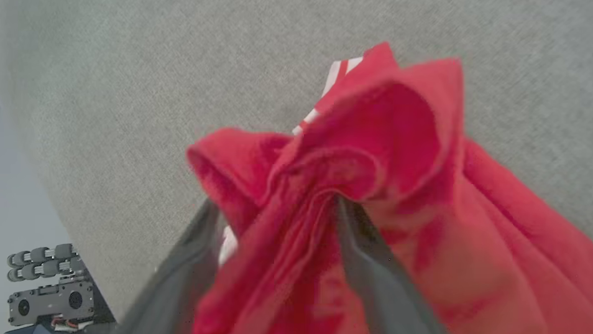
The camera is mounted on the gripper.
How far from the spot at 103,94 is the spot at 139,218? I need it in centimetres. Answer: Estimated: 9.6 centimetres.
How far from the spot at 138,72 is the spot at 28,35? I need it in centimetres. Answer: Estimated: 14.0 centimetres.
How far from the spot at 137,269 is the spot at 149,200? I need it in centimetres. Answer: Estimated: 4.2 centimetres.
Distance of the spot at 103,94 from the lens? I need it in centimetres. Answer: 21.0 centimetres, roughly.
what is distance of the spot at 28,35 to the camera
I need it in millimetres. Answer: It's about 241 millimetres away.
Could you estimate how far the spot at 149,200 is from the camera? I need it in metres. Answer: Roughly 0.189 metres.
